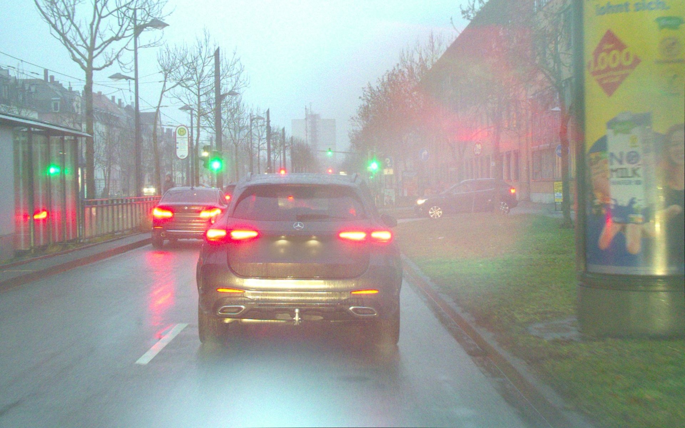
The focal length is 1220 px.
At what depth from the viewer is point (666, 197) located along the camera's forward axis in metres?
10.7

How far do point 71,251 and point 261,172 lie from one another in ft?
48.1

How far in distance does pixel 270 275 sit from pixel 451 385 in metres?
1.77

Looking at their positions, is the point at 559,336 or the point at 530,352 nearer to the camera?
the point at 530,352

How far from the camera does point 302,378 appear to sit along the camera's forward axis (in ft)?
33.4

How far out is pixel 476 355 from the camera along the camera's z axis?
33.9 feet

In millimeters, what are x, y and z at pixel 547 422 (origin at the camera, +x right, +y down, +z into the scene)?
(1346, 1371, 7925)

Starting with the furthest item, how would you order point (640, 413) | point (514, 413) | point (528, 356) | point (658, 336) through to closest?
point (658, 336) > point (528, 356) > point (514, 413) > point (640, 413)

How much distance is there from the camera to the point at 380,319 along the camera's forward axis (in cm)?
1029

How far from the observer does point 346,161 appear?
408 inches

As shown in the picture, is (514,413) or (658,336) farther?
(658,336)

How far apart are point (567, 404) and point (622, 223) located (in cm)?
324

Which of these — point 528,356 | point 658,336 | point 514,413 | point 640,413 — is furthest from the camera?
point 658,336

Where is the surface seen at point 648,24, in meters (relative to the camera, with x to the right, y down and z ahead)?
(2.69, -1.60, 10.67)

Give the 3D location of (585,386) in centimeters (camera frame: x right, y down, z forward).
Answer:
(163, 117, 811)

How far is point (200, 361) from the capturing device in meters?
10.3

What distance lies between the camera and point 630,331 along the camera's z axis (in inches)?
425

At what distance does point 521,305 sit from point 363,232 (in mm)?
4068

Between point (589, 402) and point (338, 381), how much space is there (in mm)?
2913

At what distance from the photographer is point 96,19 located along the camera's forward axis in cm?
3101

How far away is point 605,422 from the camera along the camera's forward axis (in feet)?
23.3

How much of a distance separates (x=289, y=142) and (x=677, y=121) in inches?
133
